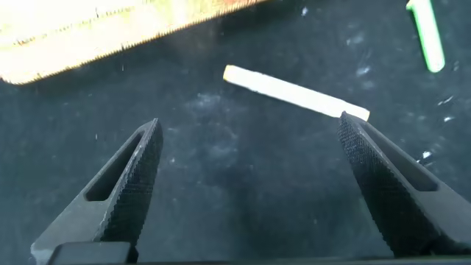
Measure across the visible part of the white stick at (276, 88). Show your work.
True span ~ 15.3 cm
Edge pixels: (224, 71), (367, 118)
Apparent span = sqrt((367 - 224)**2 + (118 - 71)**2) = 151 px
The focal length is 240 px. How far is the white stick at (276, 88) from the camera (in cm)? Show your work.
Distance = focal length * true span / apparent span = 240 * 15.3 / 151 = 24.3 cm
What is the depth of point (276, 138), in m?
0.25
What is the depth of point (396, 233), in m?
0.08
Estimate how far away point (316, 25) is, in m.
0.25
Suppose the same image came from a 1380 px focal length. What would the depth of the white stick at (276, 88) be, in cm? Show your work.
Distance = focal length * true span / apparent span = 1380 * 15.3 / 151 = 139.8 cm
